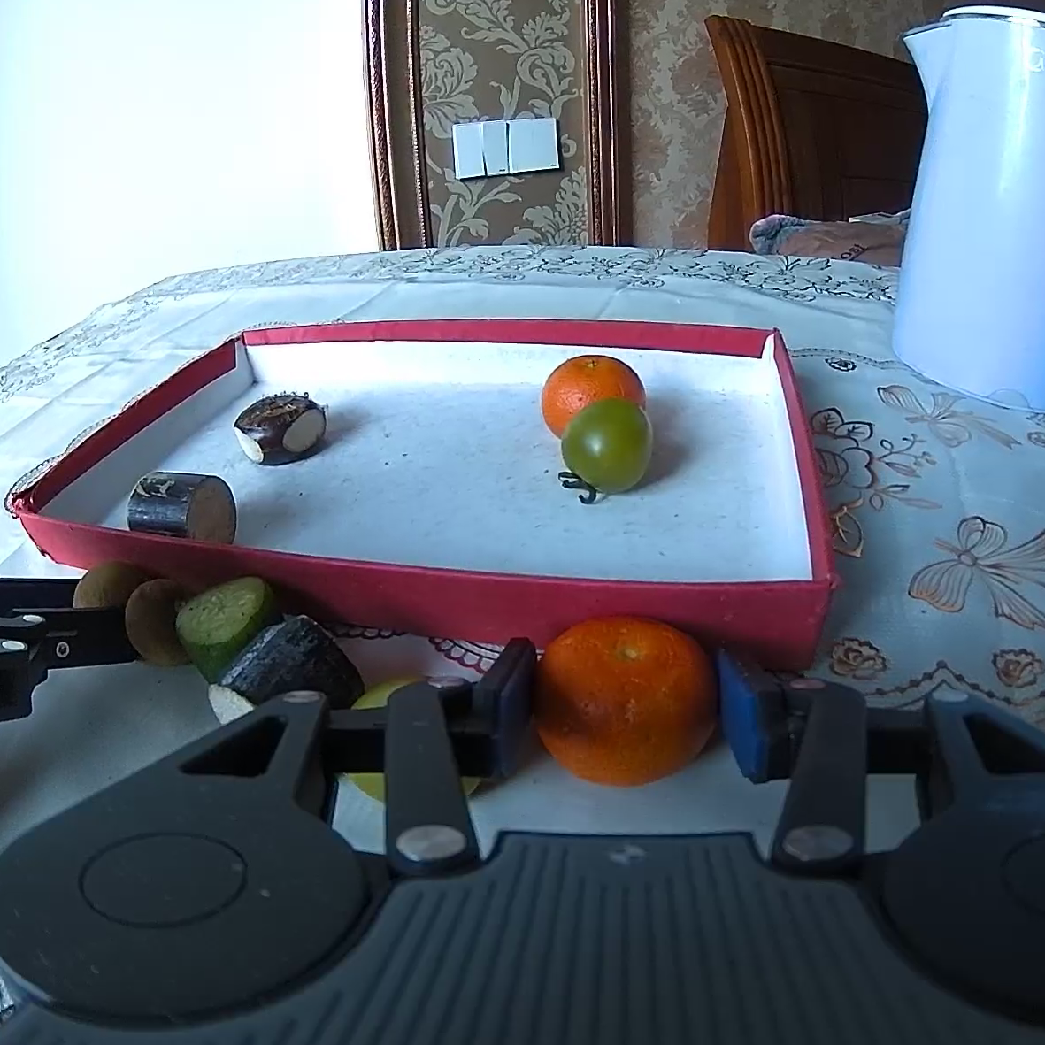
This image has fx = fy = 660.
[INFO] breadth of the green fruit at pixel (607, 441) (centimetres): 3.3
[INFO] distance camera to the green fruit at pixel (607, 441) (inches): 9.4
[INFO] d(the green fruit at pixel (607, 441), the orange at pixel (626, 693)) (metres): 0.128
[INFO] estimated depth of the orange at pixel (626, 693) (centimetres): 12.4
